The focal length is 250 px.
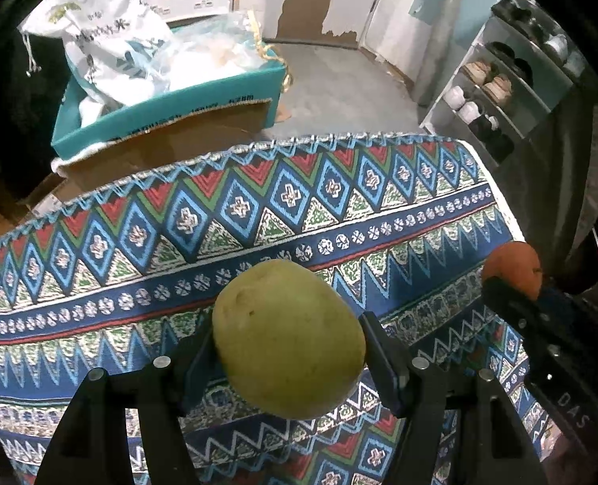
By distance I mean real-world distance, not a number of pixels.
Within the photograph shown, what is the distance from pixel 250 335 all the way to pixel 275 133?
29.72 inches

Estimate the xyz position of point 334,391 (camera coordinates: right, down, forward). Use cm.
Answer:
(1.4, 5.7, 8.1)

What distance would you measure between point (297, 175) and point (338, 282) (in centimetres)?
8.3

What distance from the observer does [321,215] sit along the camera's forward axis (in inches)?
6.98

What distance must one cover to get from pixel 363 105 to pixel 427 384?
110.3 centimetres

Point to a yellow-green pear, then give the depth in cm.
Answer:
[289, 337], 7.9 cm

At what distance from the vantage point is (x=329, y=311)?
0.287 feet

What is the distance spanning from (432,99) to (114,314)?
144.1cm

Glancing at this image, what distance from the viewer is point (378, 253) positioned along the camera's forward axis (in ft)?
0.599

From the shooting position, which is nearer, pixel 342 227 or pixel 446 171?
pixel 342 227

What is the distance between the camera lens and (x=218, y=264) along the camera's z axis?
0.152 m

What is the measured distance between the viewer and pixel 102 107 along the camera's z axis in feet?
0.804

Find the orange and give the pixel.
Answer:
[512,270]

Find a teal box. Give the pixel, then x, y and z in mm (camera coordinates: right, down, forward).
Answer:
(163, 109), at (-170, -172, 242)

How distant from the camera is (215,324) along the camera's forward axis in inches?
3.55

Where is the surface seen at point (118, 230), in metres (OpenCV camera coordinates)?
(-0.122, -0.009, 0.133)

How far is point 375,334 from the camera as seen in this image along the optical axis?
0.092m

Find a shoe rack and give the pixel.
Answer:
(502, 96)

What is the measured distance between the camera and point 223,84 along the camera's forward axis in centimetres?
26.1

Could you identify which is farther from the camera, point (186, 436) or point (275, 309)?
point (186, 436)

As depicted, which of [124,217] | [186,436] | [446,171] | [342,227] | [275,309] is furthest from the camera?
[446,171]

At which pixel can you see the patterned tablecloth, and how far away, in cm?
(251,216), 16.3 cm
